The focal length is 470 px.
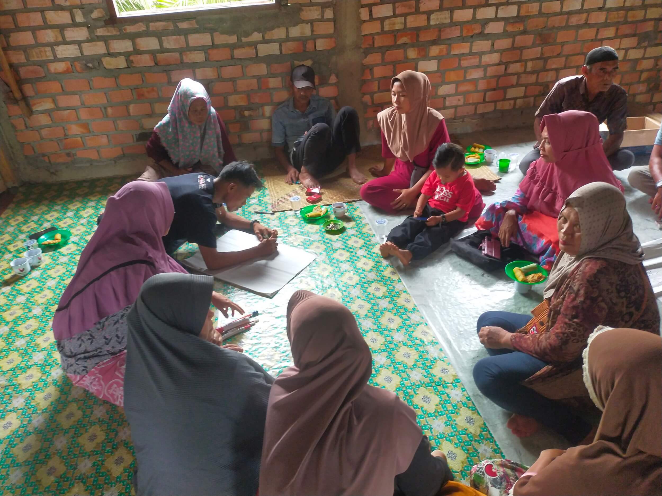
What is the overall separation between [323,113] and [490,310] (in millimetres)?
2337

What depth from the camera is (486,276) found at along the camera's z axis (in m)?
2.71

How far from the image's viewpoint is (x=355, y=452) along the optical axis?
3.87 ft

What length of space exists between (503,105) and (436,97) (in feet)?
2.35

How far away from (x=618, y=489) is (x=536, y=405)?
26.4 inches

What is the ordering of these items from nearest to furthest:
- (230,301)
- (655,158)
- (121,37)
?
(230,301)
(655,158)
(121,37)

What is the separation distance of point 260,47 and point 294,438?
11.5 ft

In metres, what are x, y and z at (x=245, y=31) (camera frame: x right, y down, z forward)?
(-0.69, -1.75, 3.83)

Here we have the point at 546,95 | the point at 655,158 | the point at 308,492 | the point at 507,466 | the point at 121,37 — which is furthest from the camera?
the point at 546,95

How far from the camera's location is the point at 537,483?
1261mm

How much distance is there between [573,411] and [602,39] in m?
3.91

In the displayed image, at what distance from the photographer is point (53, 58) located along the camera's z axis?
3676mm

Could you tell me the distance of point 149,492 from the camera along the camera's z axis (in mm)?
1454

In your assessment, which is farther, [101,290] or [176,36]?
[176,36]

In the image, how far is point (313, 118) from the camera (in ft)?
13.2

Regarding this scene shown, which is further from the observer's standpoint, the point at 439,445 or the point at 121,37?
the point at 121,37

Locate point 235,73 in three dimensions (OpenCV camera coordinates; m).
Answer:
(-0.80, -1.46, 3.96)

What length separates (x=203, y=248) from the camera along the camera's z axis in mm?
2723

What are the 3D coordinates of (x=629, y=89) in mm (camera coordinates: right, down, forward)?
(2933, -1564, 4660)

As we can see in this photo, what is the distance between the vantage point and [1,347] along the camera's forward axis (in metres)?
2.40

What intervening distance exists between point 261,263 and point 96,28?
7.78ft

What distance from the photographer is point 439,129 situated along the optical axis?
3.35 meters

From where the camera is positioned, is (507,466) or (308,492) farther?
(507,466)
